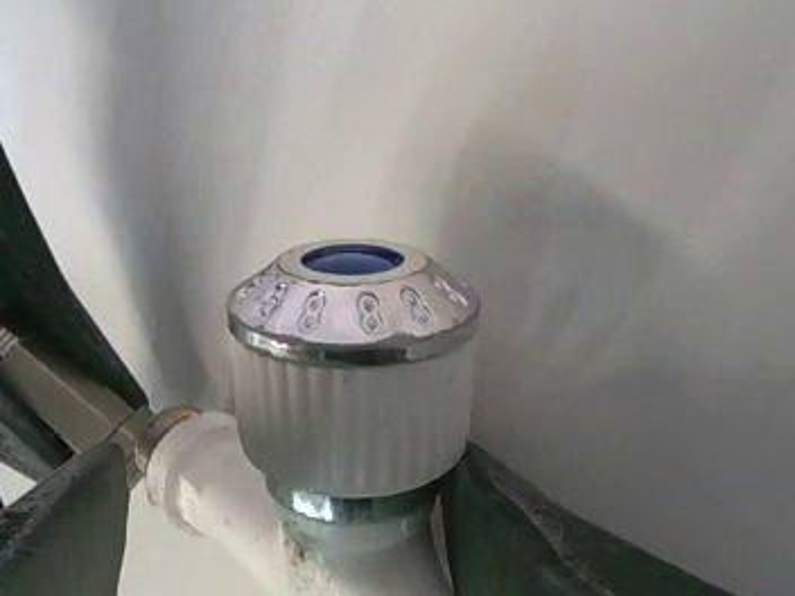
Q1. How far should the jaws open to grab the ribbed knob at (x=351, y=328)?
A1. 3.4cm

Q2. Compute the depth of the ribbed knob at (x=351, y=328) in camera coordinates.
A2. 11.5cm

